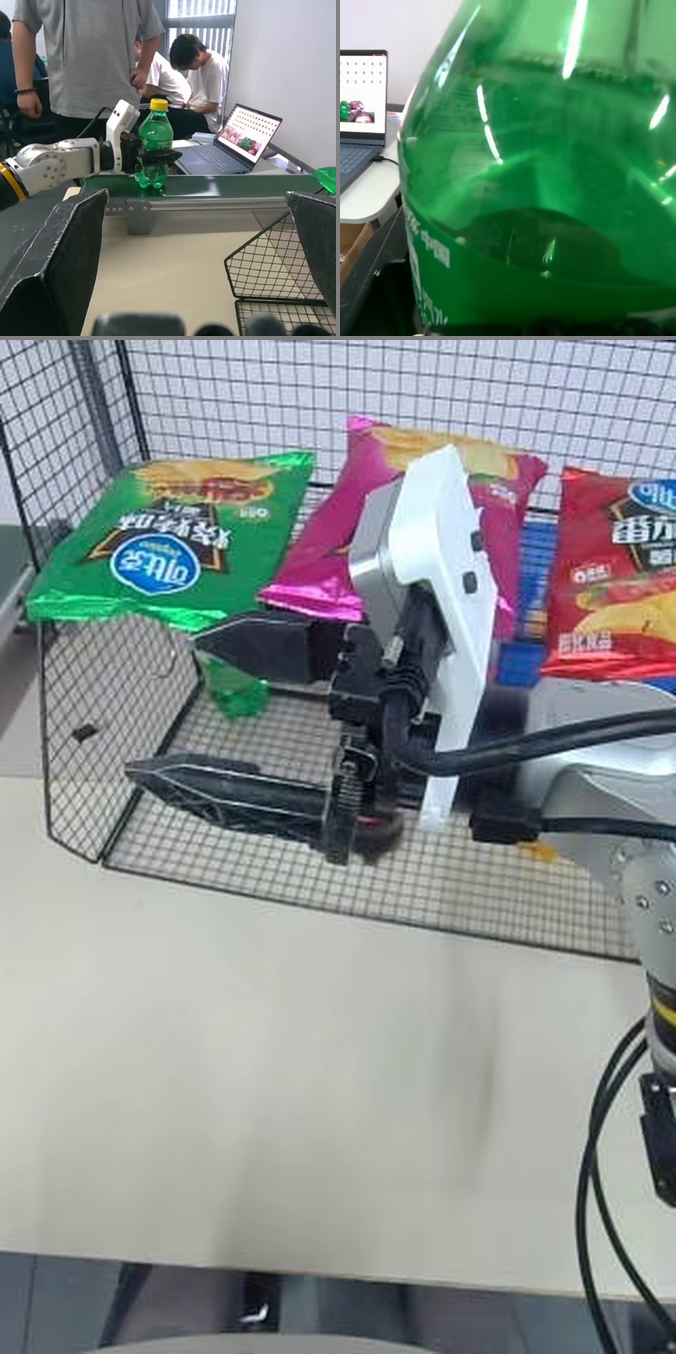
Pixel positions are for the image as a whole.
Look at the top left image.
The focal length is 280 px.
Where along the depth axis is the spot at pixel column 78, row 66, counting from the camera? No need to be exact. 1.03 m.
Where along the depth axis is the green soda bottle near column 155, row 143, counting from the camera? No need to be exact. 0.48 m.
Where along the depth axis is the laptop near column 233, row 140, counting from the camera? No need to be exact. 1.17 m.
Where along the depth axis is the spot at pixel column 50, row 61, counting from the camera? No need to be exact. 1.04 m.
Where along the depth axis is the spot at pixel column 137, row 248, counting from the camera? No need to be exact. 0.44 m.
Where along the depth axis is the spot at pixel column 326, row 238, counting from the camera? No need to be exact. 0.08 m.
